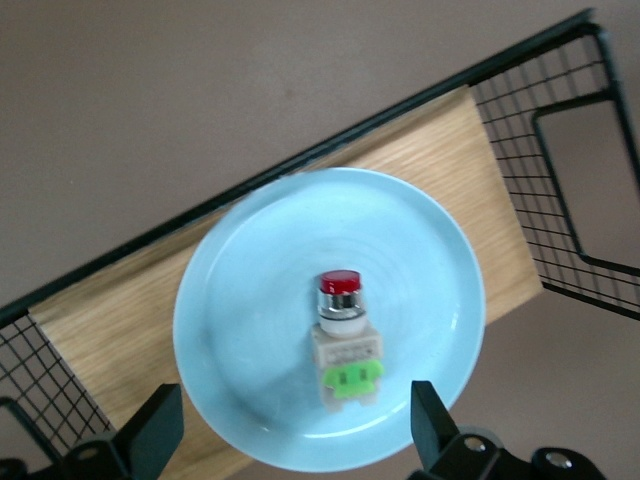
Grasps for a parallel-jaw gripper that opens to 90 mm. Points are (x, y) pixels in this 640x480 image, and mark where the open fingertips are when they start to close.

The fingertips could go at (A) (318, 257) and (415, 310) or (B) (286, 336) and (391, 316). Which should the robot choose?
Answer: B

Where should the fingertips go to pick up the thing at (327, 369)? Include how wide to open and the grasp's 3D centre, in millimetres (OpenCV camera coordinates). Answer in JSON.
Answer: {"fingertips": [[293, 344], [387, 330]], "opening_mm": 59, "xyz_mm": [11, 57, 236]}

